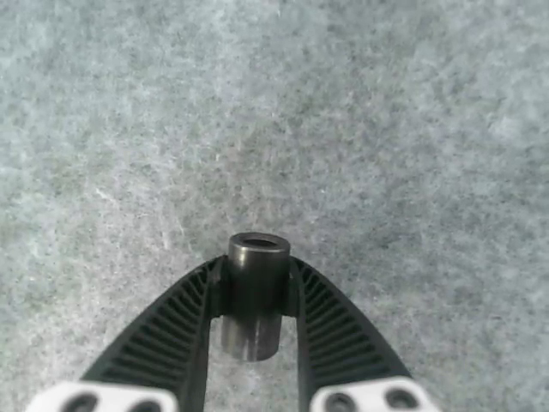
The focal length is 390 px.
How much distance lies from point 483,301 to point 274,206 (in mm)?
78

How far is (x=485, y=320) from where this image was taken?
13.1cm

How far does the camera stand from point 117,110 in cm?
15.1

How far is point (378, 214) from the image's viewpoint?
13.6 centimetres

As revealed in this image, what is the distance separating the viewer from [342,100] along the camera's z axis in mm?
138

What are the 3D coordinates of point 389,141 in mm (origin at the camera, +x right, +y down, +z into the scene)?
(37, -23, 135)

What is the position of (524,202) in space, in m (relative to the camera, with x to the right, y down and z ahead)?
(0.080, -0.001, 0.129)

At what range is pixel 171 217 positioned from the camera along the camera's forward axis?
0.148 m

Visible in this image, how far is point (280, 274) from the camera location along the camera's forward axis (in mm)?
117

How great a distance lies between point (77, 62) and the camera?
154 millimetres

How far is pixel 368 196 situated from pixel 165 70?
9.0cm

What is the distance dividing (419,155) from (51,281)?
0.496ft

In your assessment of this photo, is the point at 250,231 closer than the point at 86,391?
No

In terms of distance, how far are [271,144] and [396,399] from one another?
0.307 feet

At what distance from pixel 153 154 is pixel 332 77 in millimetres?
73

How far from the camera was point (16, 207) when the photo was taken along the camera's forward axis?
0.160 m

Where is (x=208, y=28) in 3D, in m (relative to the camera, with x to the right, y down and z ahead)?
(-0.028, -0.067, 0.146)

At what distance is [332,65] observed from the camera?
0.454 ft

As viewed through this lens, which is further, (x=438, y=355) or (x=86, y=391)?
(x=438, y=355)

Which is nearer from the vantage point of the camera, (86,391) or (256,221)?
(86,391)

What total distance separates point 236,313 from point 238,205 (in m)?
0.042
